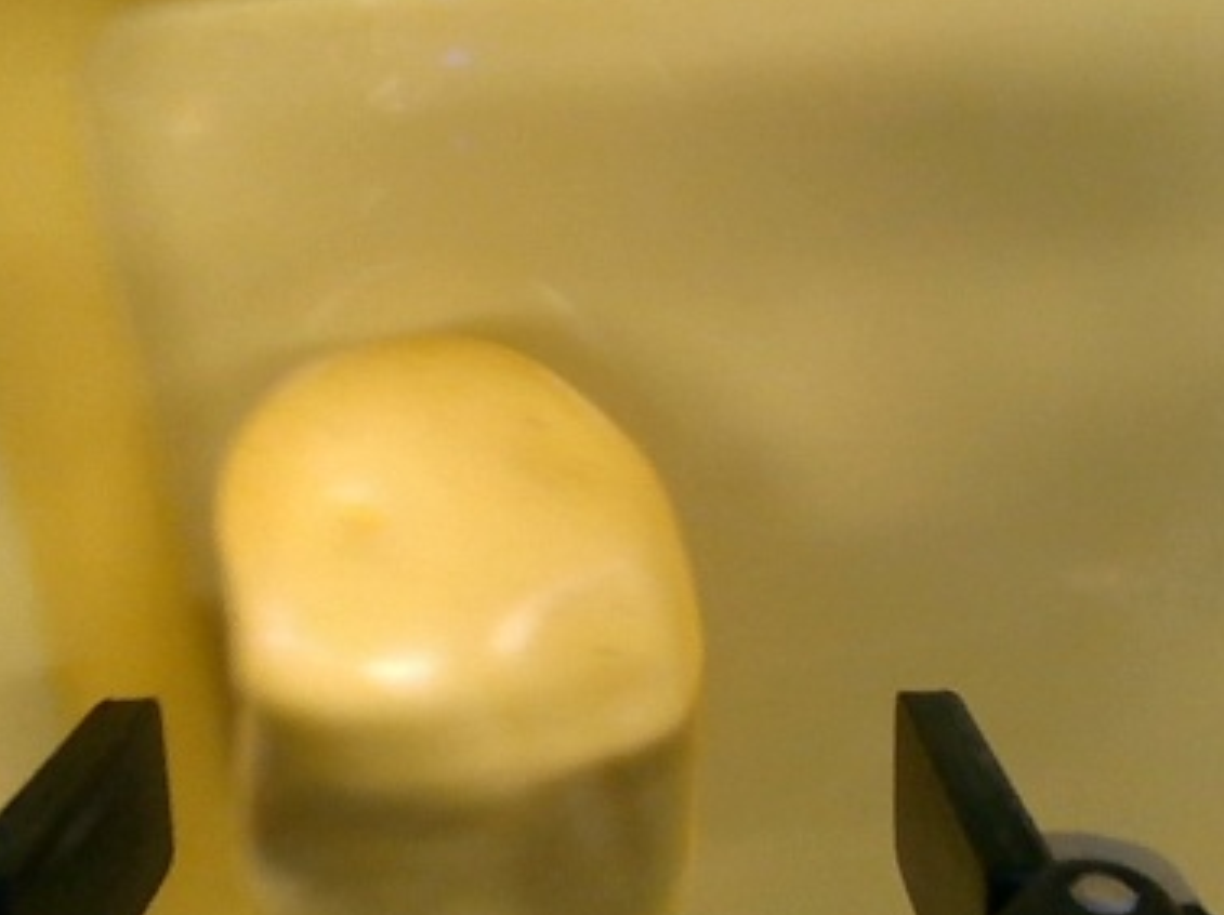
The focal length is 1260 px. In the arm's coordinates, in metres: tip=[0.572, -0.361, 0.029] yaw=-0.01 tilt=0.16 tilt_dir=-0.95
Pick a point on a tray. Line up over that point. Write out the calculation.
Tray: at (1027, 261)
Spot straight below the gripper: (535, 778)
Error right in the image ≈ 0.079 m
Error up in the image ≈ 0.059 m
Image right, in the arm's axes = (cos(yaw), sin(yaw)) = (cos(-0.01), sin(-0.01)) = (1.000, -0.010)
Image up, in the arm's axes = (-sin(yaw), cos(yaw)) = (0.010, 1.000)
Move = error right × image right + error up × image up = 0.079 × (1.000, -0.010) + 0.059 × (0.010, 1.000) = (0.080, 0.058) m
Target = tip + move = (0.572, -0.361) + (0.080, 0.058) = (0.652, -0.303) m
Length of the move = √(0.080² + 0.058²) = 0.099 m
Already lined up (within 0.02 m)? 0.099 ≥ 0.02, so no
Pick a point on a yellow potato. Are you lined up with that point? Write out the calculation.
Yellow potato: at (459, 611)
Spot straight below the gripper: (535, 778)
Error right in the image ≈ -0.008 m
Error up in the image ≈ 0.029 m
Image right, in the arm's axes = (cos(yaw), sin(yaw)) = (cos(-0.01), sin(-0.01)) = (1.000, -0.010)
Image up, in the arm's axes = (-sin(yaw), cos(yaw)) = (0.010, 1.000)
Move = error right × image right + error up × image up = -0.008 × (1.000, -0.010) + 0.029 × (0.010, 1.000) = (-0.008, 0.029) m
Target = tip + move = (0.572, -0.361) + (-0.008, 0.029) = (0.564, -0.332) m
Length of the move = √((-0.008)² + 0.029²) = 0.030 m
Lined up (within 0.02 m)? 0.030 ≥ 0.02, so no
